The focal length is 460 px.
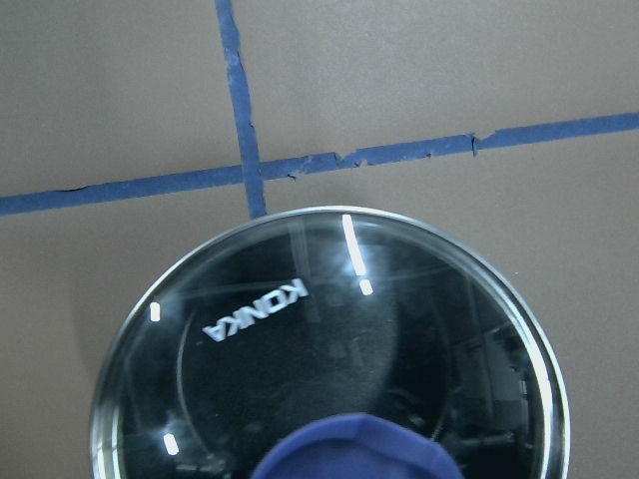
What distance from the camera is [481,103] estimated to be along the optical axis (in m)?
0.262

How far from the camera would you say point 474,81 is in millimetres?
262

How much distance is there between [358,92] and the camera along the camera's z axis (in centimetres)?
25.8

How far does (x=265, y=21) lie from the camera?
0.833 feet

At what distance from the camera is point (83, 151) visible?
0.250 metres

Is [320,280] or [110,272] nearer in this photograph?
[320,280]

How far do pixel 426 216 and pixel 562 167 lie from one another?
0.084 meters

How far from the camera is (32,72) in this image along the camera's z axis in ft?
0.812

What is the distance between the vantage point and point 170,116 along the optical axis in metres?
0.252

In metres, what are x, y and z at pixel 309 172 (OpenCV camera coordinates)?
(-0.006, -0.039, 0.257)

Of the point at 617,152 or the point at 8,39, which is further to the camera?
the point at 617,152

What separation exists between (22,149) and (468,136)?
0.801 ft

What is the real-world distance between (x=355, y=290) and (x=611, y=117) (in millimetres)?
187

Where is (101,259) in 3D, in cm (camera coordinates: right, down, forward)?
(-11.8, 1.0, 25.2)

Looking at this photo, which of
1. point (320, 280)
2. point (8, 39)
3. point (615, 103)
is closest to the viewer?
point (320, 280)

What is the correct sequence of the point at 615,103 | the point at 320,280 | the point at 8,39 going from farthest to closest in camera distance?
the point at 615,103 > the point at 8,39 > the point at 320,280

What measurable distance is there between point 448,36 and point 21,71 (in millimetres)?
234

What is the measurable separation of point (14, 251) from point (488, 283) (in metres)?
0.245

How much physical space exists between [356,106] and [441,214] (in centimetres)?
7.7

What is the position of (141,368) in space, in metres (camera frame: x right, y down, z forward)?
(-0.080, 0.057, 0.208)

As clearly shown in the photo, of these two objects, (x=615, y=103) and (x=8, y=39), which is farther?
(x=615, y=103)

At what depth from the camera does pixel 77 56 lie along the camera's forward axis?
24.9 centimetres

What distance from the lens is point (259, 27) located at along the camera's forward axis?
0.254m
